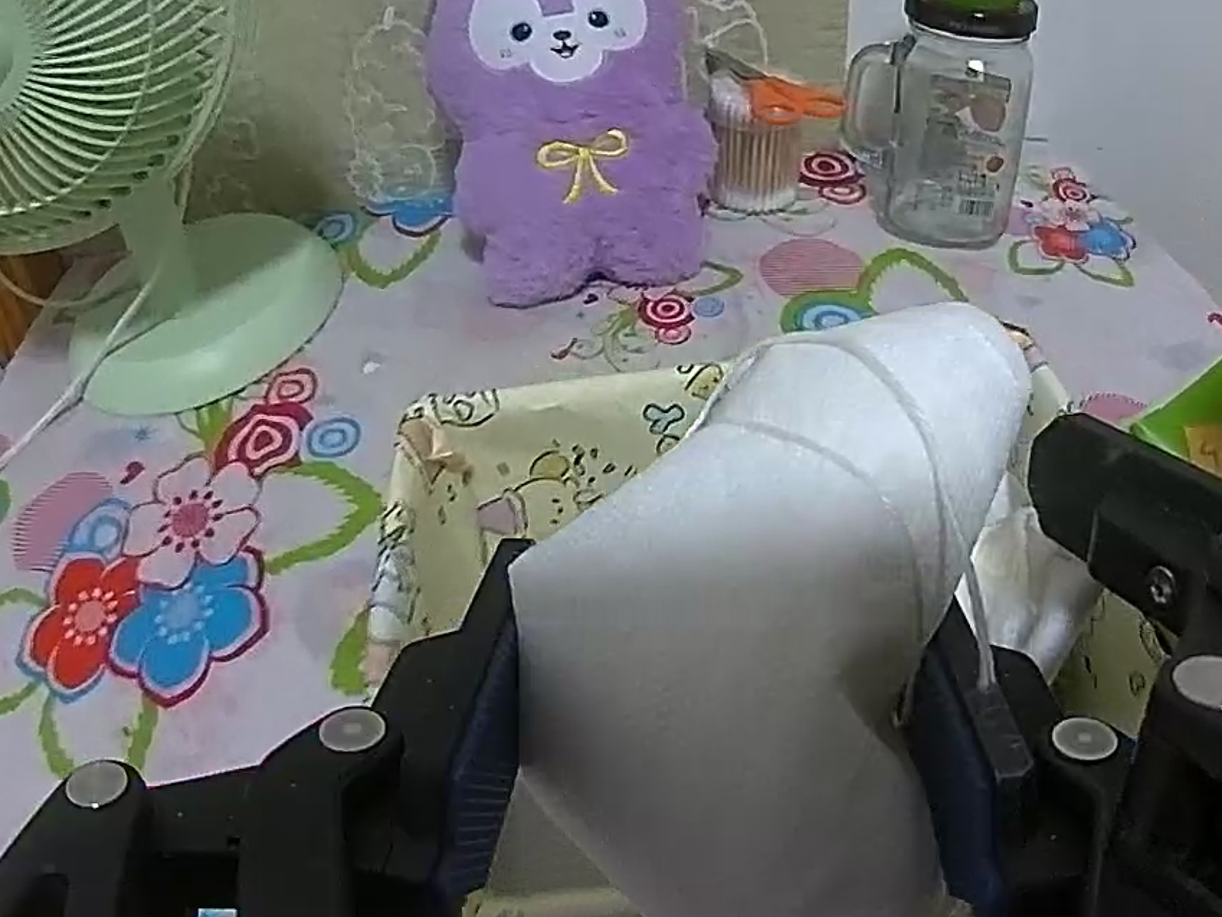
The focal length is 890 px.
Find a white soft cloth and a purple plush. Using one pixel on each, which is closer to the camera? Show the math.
White soft cloth: pixel (727, 632), depth: about 8.6 cm
Purple plush: pixel (551, 41), depth: about 41.9 cm
Depths: 8.6 < 41.9
Answer: white soft cloth
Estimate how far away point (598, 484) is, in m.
0.269
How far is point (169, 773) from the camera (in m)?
0.239
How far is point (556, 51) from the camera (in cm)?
41.8
